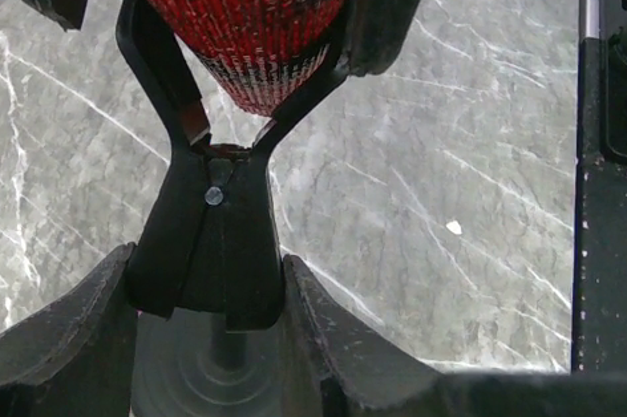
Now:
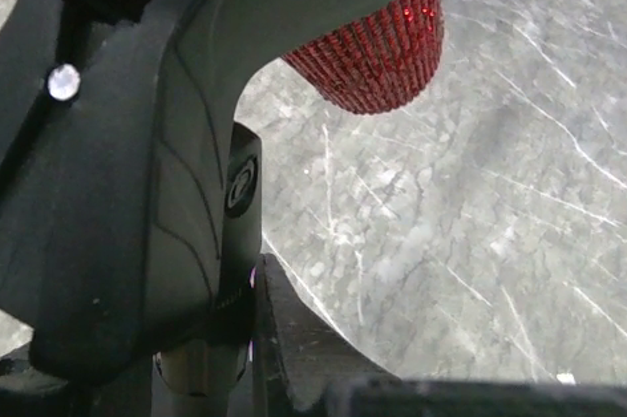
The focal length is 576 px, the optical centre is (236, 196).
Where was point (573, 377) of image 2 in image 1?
[458, 223]
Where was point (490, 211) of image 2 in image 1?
[368, 105]
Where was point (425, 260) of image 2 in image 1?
[327, 162]
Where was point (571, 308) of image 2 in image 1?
[445, 169]
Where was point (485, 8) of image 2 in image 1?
out of view
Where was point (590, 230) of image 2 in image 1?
[446, 100]
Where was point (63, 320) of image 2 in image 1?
on the gripper
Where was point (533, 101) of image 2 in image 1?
out of view
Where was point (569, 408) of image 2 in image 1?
on the gripper
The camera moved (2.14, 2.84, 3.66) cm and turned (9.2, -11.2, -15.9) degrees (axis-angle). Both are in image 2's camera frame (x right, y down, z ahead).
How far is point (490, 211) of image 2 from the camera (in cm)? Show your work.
In image 1: (368, 105)
Lens distortion: small
Corrected for the turn = (368, 105) rotated by (-9.2, 11.2, 15.9) degrees = (500, 253)
Disparity in y = 253 - 211 = 42 px
Pixels from centre = 253 - 196 = 57 px
Depth = (focal length * move down - pixels from centre * move ahead) / disparity = (576 * 2.84 - 57 * 3.66) / 42 = (1635.84 - 208.62) / 42 = 1427.22 / 42 = 34.0 cm
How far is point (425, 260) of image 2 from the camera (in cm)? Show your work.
In image 1: (327, 162)
Lens distortion: small
Corrected for the turn = (327, 162) rotated by (-9.2, 11.2, 15.9) degrees = (441, 299)
Disparity in y = 299 - 260 = 39 px
Pixels from centre = 299 - 196 = 103 px
Depth = (focal length * move down - pixels from centre * move ahead) / disparity = (576 * 2.84 - 103 * 3.66) / 39 = (1635.84 - 376.98) / 39 = 1258.86 / 39 = 32.3 cm
